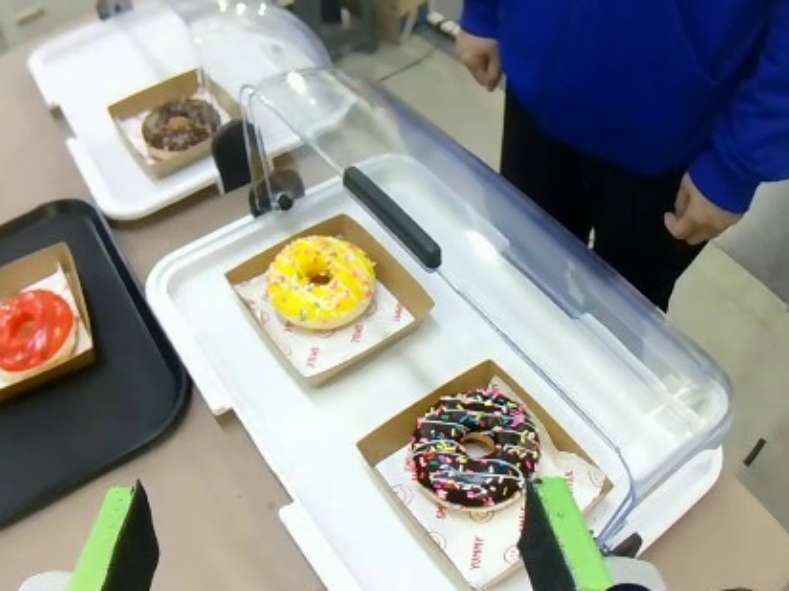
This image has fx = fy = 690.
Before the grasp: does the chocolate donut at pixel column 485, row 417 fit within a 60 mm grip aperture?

nope

